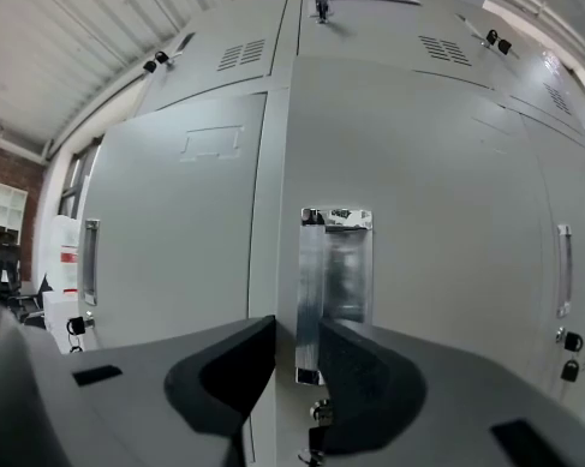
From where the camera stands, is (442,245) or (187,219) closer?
(442,245)

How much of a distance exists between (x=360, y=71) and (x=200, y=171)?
0.628ft

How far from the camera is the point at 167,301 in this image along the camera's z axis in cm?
14.7

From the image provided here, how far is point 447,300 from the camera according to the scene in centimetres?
11.4

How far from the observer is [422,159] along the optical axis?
12.6cm

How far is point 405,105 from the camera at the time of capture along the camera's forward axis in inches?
5.16

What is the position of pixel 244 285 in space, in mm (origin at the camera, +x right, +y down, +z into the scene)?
(-38, 41, 140)

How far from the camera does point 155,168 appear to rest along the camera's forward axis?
168mm

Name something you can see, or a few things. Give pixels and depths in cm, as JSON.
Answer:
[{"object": "handle", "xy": [333, 259], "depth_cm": 12.9}]

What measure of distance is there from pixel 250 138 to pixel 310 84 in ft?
0.262

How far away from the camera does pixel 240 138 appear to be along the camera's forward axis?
6.22 inches

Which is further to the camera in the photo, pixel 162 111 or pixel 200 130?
pixel 162 111

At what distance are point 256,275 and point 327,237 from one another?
0.062 meters

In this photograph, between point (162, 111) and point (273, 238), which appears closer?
point (273, 238)

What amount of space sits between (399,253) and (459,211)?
69 mm

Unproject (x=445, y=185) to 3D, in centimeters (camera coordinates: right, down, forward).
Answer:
(12.9, -4.0, 12.2)

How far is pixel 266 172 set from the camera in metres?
0.149

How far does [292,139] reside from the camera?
0.467 feet
